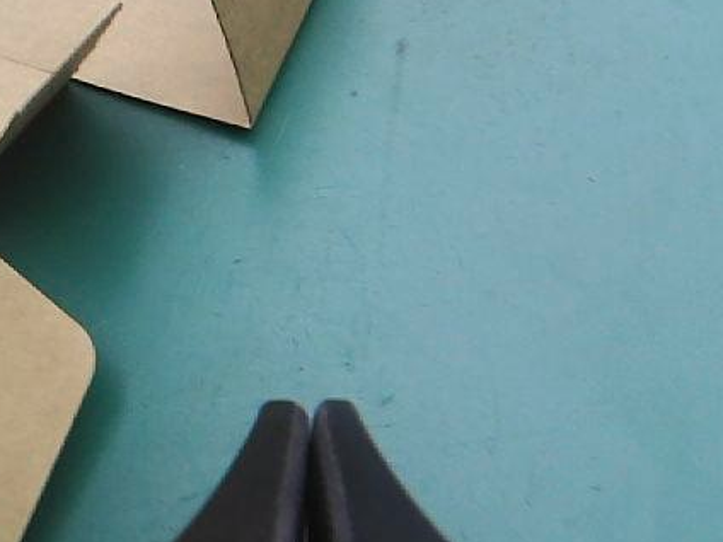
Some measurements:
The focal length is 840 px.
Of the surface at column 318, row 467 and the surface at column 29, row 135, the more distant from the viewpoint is the surface at column 29, row 135.
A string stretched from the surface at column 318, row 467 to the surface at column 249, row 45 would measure 30.1 centimeters.
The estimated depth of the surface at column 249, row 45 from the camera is 37.0 centimeters.
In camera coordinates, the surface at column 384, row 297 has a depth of 37.7 centimeters.
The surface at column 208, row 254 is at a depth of 38.2 centimeters.
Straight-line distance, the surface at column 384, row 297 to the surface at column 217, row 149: 11.1 centimeters.
